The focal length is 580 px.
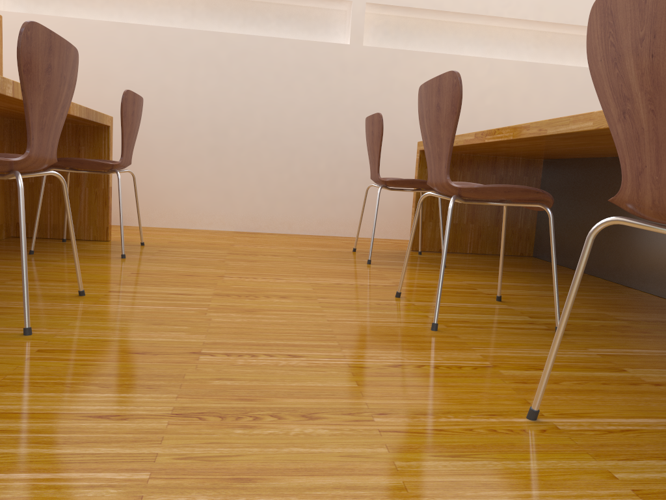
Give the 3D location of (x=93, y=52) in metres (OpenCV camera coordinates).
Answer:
(-1.42, -1.17, 3.42)

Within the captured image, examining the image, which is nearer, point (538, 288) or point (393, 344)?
point (393, 344)

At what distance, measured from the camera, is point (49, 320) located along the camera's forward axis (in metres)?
1.41

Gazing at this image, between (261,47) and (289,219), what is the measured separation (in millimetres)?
1074

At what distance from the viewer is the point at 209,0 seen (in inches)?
145

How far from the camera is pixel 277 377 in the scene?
1121 mm

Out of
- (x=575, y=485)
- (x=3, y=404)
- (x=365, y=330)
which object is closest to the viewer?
(x=575, y=485)

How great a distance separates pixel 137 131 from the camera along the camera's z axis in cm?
261

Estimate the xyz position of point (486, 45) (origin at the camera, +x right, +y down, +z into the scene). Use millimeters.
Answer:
(1051, -1393, 3940)

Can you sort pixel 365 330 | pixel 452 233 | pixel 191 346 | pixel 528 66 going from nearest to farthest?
pixel 191 346 → pixel 365 330 → pixel 452 233 → pixel 528 66

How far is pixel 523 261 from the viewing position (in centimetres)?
311

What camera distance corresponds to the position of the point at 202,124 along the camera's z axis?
356 cm

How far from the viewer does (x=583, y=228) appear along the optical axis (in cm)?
284

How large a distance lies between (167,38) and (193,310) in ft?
7.99

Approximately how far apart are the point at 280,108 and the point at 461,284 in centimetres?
186

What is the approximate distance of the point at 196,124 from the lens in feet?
11.7

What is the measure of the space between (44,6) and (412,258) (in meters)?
2.73

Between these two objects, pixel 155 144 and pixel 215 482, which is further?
pixel 155 144

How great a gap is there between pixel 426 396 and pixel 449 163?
0.75 metres

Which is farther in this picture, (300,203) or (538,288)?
(300,203)

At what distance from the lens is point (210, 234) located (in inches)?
134

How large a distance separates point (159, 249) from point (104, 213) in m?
0.37

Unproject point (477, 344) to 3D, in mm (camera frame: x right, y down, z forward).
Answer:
(360, 237, 1443)
